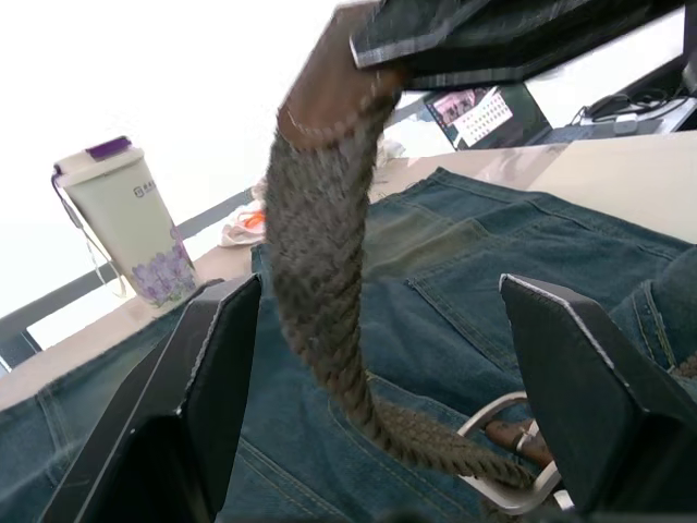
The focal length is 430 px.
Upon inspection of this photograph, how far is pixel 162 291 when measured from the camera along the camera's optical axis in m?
0.44

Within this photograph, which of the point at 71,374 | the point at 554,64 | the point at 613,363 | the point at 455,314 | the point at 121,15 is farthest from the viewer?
the point at 121,15

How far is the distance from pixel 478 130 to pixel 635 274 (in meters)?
0.75

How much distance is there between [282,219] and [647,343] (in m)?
0.20

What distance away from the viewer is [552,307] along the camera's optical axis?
0.08 metres

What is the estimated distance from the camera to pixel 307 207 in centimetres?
10.3

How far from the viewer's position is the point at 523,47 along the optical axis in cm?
8.5

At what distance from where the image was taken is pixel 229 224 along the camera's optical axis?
601mm

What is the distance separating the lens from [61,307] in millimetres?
616

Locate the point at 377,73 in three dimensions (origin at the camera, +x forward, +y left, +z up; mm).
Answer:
(92, -6, 41)

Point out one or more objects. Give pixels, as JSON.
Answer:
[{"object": "buckle", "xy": [533, 500]}]

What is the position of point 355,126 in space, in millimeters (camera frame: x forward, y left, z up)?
(95, -2, 30)

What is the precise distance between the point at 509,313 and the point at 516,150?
53.6 cm

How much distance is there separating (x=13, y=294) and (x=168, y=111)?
0.37 m

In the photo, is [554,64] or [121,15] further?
[121,15]

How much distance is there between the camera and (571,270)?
0.30 meters

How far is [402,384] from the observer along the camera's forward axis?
251mm
